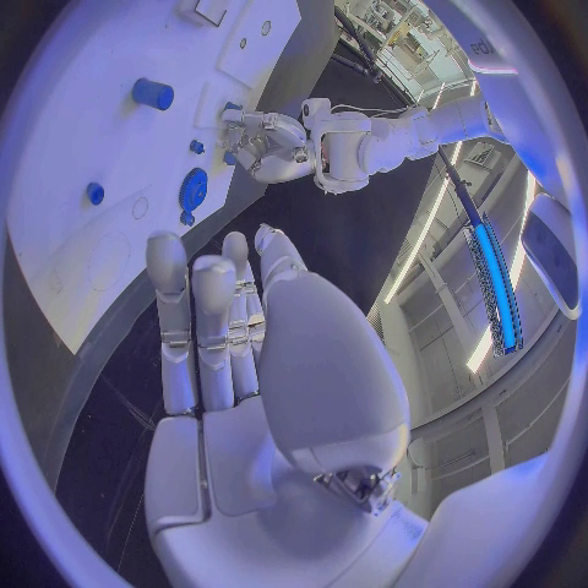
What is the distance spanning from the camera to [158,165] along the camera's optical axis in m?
0.136

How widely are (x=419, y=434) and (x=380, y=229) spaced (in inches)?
66.69

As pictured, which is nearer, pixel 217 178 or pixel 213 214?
pixel 217 178

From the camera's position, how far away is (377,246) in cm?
115.6

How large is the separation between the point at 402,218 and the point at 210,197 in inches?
53.51

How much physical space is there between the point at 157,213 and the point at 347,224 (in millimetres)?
1155

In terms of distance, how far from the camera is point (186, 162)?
0.181 m

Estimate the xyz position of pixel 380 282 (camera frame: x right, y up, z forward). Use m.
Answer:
(0.773, 0.077, 1.259)

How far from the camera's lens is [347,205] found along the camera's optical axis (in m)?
1.058

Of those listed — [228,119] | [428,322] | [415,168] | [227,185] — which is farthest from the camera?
[428,322]

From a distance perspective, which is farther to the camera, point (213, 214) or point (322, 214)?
point (322, 214)

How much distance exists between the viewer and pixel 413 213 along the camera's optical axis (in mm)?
1054

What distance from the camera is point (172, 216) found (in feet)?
0.699

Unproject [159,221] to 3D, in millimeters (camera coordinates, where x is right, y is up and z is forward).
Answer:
(-187, 85, 189)

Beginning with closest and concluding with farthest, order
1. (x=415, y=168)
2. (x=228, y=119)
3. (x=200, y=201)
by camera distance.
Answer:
(x=228, y=119), (x=200, y=201), (x=415, y=168)

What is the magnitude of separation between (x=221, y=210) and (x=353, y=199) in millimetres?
974

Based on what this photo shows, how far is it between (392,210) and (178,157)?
4.450 ft

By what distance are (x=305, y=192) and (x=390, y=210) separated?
2.174 ft

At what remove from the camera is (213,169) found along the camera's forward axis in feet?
0.849

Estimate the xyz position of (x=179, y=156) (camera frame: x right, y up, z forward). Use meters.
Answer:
(-0.143, 0.145, 0.161)

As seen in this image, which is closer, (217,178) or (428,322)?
(217,178)

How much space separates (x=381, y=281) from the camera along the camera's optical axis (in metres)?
1.252

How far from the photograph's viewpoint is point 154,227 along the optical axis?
18.4cm
